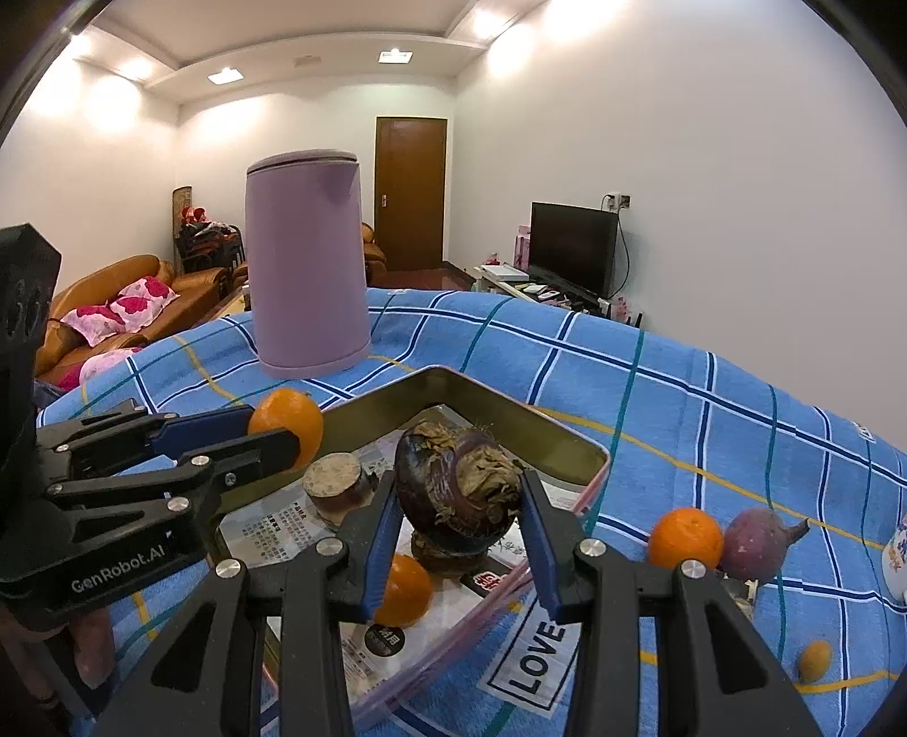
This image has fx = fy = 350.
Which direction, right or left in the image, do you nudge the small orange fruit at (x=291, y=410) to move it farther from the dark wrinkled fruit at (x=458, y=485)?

Left.

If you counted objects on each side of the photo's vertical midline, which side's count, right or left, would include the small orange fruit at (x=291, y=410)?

Left.

